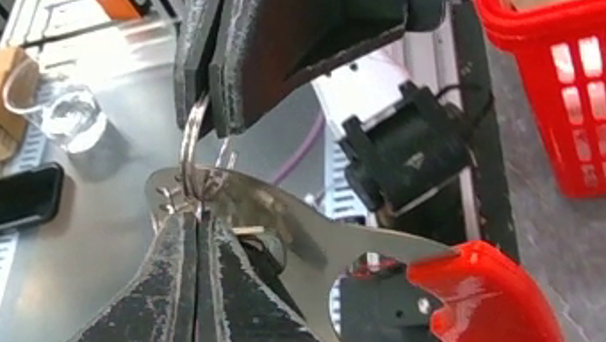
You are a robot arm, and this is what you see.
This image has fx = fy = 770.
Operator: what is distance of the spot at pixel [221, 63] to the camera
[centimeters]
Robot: 13.4
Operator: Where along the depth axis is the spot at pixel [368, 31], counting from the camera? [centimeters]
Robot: 18.6
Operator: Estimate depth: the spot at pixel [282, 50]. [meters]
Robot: 0.154
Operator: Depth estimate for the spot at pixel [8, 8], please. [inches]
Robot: 93.8
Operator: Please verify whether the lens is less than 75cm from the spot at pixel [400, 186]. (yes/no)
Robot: yes
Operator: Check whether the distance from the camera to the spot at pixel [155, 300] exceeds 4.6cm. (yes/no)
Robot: yes
